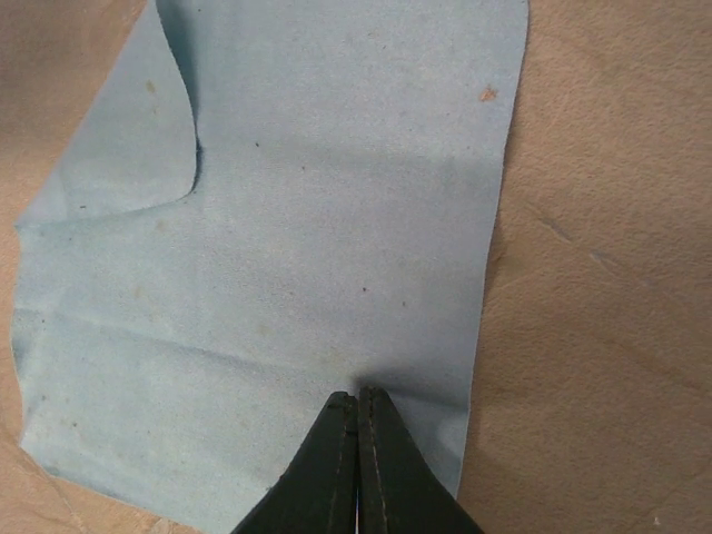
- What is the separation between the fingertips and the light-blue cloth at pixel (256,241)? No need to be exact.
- I'd put it at 46 millimeters.
